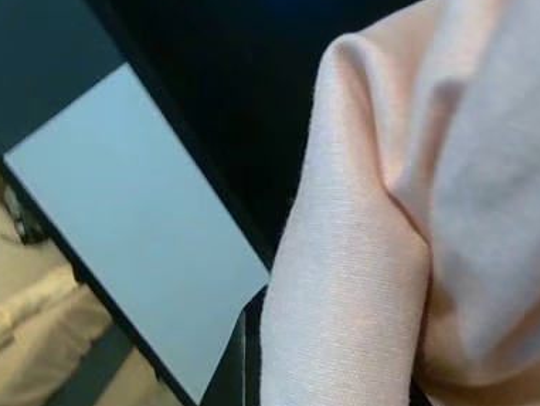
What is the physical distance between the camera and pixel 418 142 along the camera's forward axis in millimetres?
71

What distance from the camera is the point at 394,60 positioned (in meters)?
0.077

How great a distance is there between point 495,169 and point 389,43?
2.4 centimetres

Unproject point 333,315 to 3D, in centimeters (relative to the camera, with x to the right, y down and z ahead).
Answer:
(0.7, 1.3, 6.7)

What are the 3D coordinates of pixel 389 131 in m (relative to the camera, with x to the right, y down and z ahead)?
(0.015, -0.009, 0.074)

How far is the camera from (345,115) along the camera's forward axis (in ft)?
0.254

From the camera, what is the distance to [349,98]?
0.079m

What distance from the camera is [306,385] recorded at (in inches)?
2.59

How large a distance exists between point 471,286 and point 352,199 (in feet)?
0.059

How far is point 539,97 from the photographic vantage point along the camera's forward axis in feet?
0.208

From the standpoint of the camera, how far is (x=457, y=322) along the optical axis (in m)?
0.074

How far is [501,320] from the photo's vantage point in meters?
0.070

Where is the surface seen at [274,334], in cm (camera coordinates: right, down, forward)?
(0.0, 1.6, 7.1)

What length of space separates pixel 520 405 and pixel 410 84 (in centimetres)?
4.5

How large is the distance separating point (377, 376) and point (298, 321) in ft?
0.037

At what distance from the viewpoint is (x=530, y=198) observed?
6.5cm
